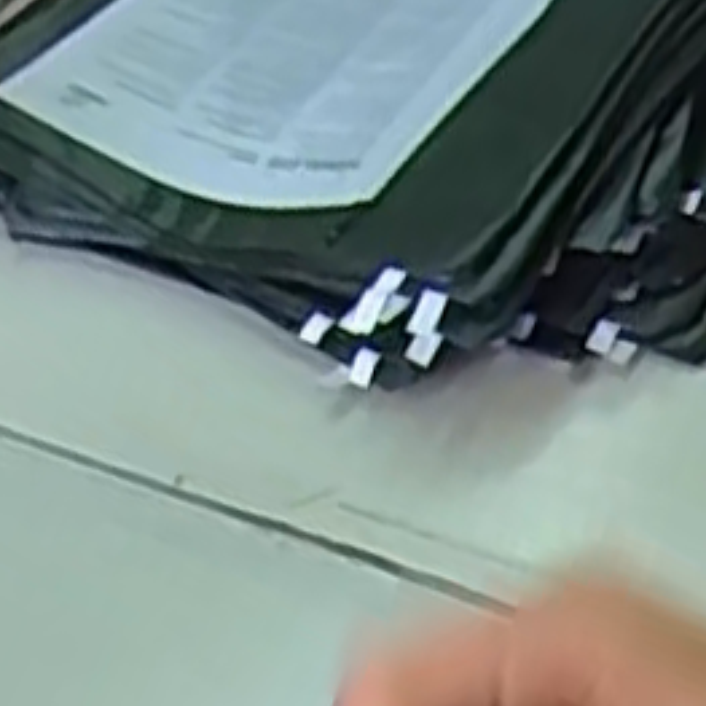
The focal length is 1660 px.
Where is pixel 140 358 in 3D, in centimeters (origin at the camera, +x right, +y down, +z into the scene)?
(-9.3, 0.2, 73.3)

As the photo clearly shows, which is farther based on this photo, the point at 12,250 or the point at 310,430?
the point at 12,250

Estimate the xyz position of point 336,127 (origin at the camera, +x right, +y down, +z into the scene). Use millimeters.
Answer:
(-8, -108, 795)

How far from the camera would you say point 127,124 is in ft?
2.678

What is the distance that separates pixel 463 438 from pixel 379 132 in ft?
0.548

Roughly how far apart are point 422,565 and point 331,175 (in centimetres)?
20.5

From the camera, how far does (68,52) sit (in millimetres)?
838

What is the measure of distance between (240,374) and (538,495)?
0.142 meters

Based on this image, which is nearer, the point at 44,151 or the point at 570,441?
the point at 570,441

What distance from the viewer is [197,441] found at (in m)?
0.695

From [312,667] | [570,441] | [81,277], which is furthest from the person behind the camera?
[81,277]

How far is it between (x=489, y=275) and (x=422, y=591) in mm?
131

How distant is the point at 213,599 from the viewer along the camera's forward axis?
64.7cm

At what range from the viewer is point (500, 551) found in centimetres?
64.7

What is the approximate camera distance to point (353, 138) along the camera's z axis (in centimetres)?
78.2

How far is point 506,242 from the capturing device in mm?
669

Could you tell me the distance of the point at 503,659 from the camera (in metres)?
0.263

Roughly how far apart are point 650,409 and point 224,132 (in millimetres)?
262

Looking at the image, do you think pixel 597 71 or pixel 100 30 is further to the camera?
pixel 100 30

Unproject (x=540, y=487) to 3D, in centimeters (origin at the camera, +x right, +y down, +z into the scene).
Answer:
(7.5, 5.4, 66.6)

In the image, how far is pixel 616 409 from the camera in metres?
0.691

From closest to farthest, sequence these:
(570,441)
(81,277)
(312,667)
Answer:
(312,667), (570,441), (81,277)

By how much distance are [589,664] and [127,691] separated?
389 millimetres
